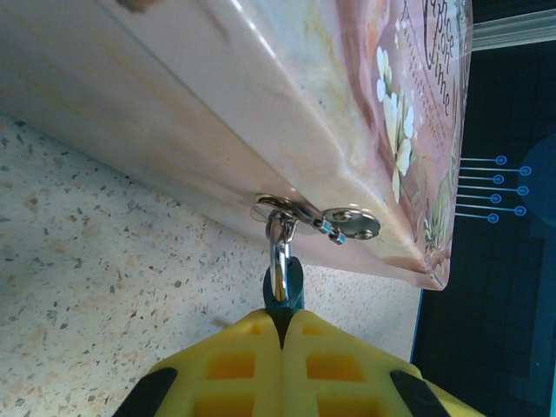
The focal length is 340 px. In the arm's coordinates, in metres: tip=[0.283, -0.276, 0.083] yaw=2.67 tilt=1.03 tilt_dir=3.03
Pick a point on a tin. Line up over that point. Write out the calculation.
Tin: pixel (287, 95)
Spot straight below the gripper: (129, 278)
Gap right in the picture ≈ -0.024 m, after correcting for the viewing angle (in raw pixels, the point is right of the landing spot)
Gap up in the picture ≈ 0.058 m
Picture right, in the arm's axes = (cos(yaw), sin(yaw)) = (cos(2.67), sin(2.67)) = (-0.891, 0.454)
Picture up, in the arm's axes = (-sin(yaw), cos(yaw)) = (-0.454, -0.891)
Move = gap right × picture right + gap up × picture up = -0.024 × (-0.891, 0.454) + 0.058 × (-0.454, -0.891) = (-0.005, -0.063) m
Goal = tip + move = (0.283, -0.276) + (-0.005, -0.063) = (0.278, -0.339) m
Distance to move = √((-0.005)² + (-0.063)²) = 0.063 m
Already lined up (within 0.02 m)? 0.063 ≥ 0.02, so no
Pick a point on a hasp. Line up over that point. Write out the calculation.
Hasp: pixel (347, 221)
Spot straight below the gripper: (129, 278)
Gap right in the picture ≈ 0.014 m
Gap up in the picture ≈ 0.031 m
Picture right, in the arm's axes = (cos(yaw), sin(yaw)) = (cos(2.67), sin(2.67)) = (-0.891, 0.454)
Picture up, in the arm's axes = (-sin(yaw), cos(yaw)) = (-0.454, -0.891)
Move = gap right × picture right + gap up × picture up = 0.014 × (-0.891, 0.454) + 0.031 × (-0.454, -0.891) = (-0.027, -0.021) m
Goal = tip + move = (0.283, -0.276) + (-0.027, -0.021) = (0.256, -0.297) m
Distance to move = √((-0.027)² + (-0.021)²) = 0.034 m
Already lined up (within 0.02 m)? 0.034 ≥ 0.02, so no
